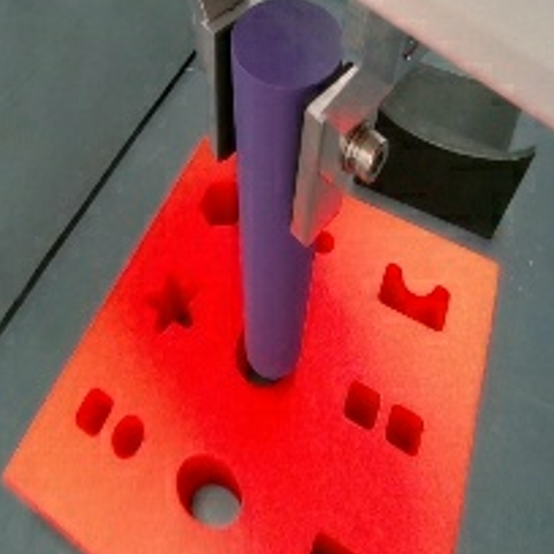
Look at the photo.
Q1. depth of pixel (430, 164)
Tell me briefly.
A1. Seen from the camera, pixel (430, 164) lies at a depth of 0.345 m.

Q2. What is the distance between the camera and pixel (112, 495)? Tell me briefly.
A2. In this image, the depth of pixel (112, 495) is roughly 0.226 m.

Q3. Measure how much further back pixel (465, 88) is relative to pixel (359, 359). Tell me briefly.
A3. Pixel (465, 88) is farther from the camera than pixel (359, 359) by 0.136 m.

Q4. whether pixel (354, 386) is farther from the viewer than pixel (74, 234)
A4. Nope

Q5. Depth estimate for pixel (433, 161), please. Tell me briefly.
A5. Looking through the camera, pixel (433, 161) is about 0.343 m away.

